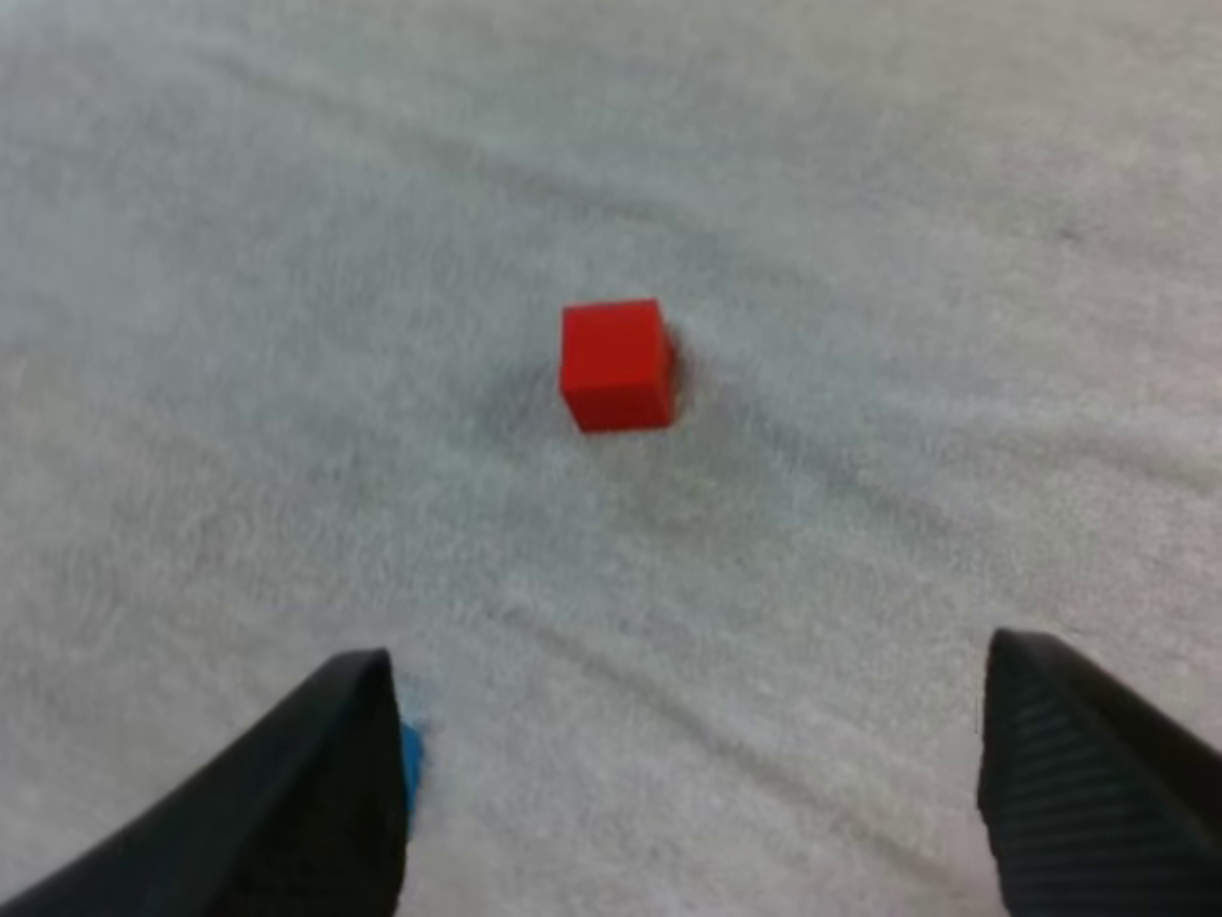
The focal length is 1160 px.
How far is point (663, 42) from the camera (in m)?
0.58
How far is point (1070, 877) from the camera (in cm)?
9.8
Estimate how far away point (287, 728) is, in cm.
9.6
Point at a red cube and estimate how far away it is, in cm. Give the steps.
Location: (617, 344)
Edges: (611, 302), (619, 428)
Span in pixels = sqrt((619 - 611)**2 + (428 - 302)**2) = 126 px
True span ~ 5.1 cm
Depth = focal length * true span / span in pixels = 1160 * 5.1 / 126 = 47.0 cm
